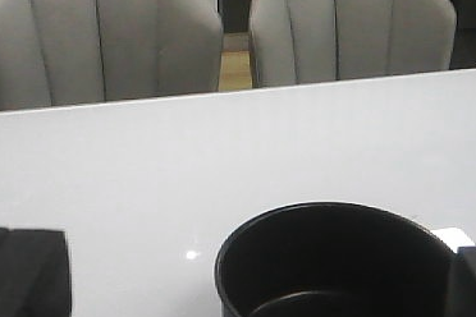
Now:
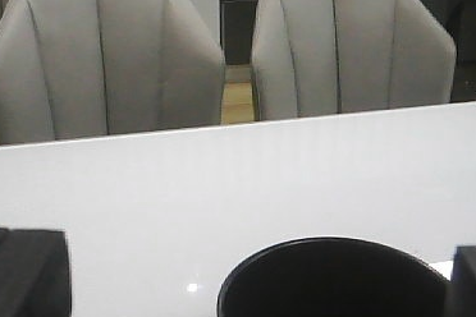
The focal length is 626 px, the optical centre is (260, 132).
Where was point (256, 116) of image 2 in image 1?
[254, 84]
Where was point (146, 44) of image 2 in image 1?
[143, 10]
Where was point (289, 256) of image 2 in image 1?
[287, 221]
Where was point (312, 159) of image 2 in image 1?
[311, 126]
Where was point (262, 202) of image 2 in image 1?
[261, 169]
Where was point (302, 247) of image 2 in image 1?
[300, 212]
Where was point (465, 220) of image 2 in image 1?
[463, 186]
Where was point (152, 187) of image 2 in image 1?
[150, 153]
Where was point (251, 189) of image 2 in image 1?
[249, 156]
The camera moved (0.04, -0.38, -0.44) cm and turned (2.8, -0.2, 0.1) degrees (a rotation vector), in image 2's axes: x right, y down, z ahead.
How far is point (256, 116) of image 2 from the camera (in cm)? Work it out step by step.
In image 1: (254, 84)
Lens distortion: small
With the camera's turn undone = (254, 84) rotated by (-2.8, 0.2, -0.1) degrees = (256, 115)
Parallax in y = 115 - 116 = -1 px, too small to triangulate
Depth ≈ 135.7 cm
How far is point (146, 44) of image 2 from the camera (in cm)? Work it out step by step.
In image 1: (143, 10)
Lens distortion: small
With the camera's turn undone = (143, 10) rotated by (-2.8, 0.2, -0.1) degrees = (146, 42)
Parallax in y = 42 - 44 = -2 px, too small to triangulate
Depth ≈ 135.7 cm
